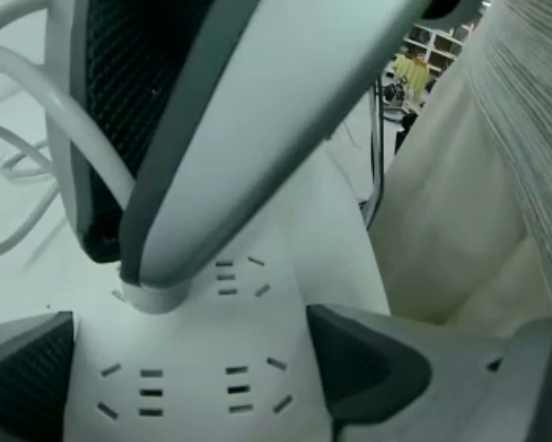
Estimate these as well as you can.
How much distance separates the camera from point (65,16) in cm? Digits only. Answer: 4.2
How much distance separates the camera from point (107,238) in cm? Digits only. Answer: 7.7
How much distance separates the camera from point (62,230) in cm? Digits only. Answer: 10.8
How much distance separates the camera from point (381,47) in cm? Digits only. Answer: 3.9
How much distance separates the camera from point (145,269) in cm? Digits only. Answer: 5.7
